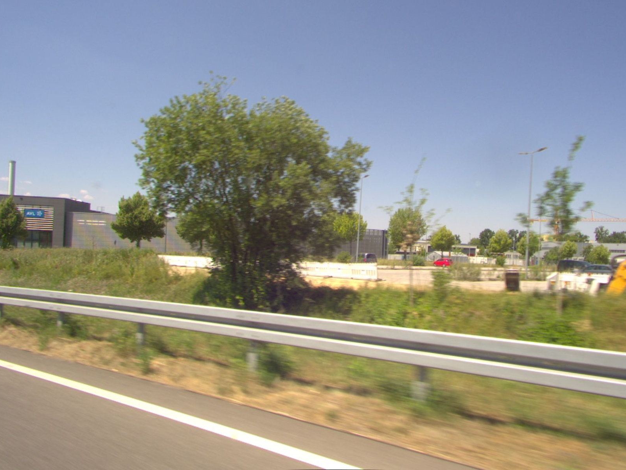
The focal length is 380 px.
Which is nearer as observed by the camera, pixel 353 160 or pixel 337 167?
pixel 337 167

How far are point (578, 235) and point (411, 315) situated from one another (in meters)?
5.07

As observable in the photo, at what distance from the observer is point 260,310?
45.2 feet

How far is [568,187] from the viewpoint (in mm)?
10150

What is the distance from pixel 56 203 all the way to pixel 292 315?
279ft

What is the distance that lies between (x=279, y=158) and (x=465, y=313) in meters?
7.39

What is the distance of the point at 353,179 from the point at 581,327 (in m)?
8.58

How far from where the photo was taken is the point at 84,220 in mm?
82147

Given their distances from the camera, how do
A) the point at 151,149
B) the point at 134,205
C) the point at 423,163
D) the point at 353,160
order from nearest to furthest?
the point at 423,163 < the point at 151,149 < the point at 353,160 < the point at 134,205

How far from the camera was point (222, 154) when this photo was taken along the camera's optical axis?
39.3 feet

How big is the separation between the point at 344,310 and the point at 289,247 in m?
3.28

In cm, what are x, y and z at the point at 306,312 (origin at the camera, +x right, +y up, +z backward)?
(-23, -266, -1371)

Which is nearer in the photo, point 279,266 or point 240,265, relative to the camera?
point 279,266

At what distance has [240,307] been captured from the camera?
1399 centimetres

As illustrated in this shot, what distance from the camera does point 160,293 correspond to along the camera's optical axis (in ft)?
58.0

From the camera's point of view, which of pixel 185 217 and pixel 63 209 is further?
pixel 63 209

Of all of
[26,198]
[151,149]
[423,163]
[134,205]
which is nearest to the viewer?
[423,163]

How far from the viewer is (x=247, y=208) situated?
13293 millimetres

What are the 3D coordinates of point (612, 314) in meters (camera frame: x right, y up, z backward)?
(7.99, -2.03, -9.78)

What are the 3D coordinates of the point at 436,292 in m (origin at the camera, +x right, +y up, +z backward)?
(3.93, -1.76, -11.99)

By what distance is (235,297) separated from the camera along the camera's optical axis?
13983 millimetres

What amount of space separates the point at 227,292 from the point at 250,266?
1.28 m

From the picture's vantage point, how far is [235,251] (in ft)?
49.2
